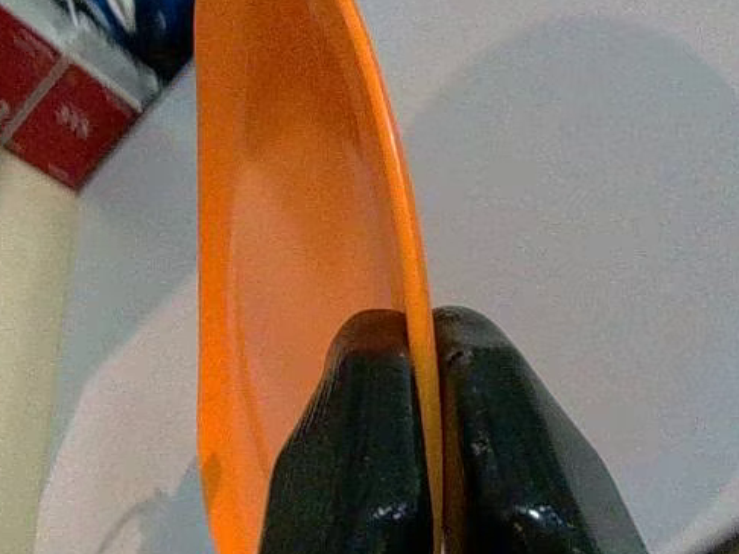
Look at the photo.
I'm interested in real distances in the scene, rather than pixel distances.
distance from point (248, 235) to point (362, 60) is roughly 14.0 cm
Behind point (587, 463), at a greater camera distance, sits point (248, 235), by 15.2 cm.
Looking through the camera, point (449, 442) is about 7.0 cm away.
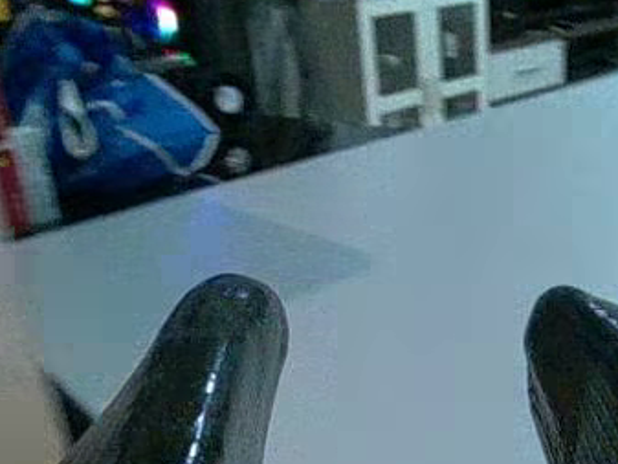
distance from point (375, 156) to point (246, 331) is roughly 93.6 cm
Looking through the camera, point (375, 156) is about 100.9 cm away.
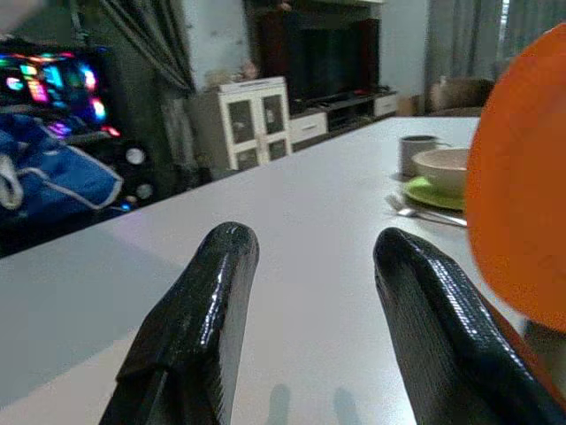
distance from point (224, 286) to point (197, 254) is roughly 1.5 cm
Looking through the camera, point (437, 220) is about 53.4 cm away.
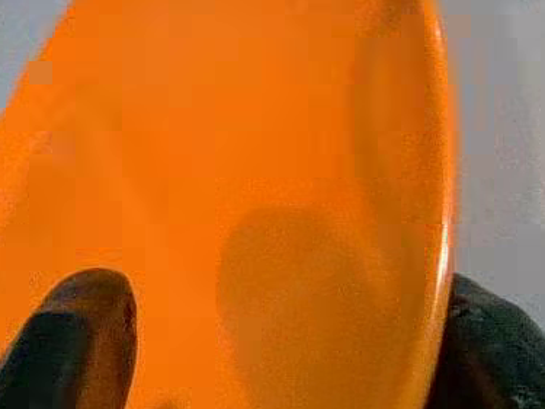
distance from point (10, 402) to point (522, 178) is roughly 8.7 cm
Looking through the camera, point (3, 134) is about 23.7 cm away.
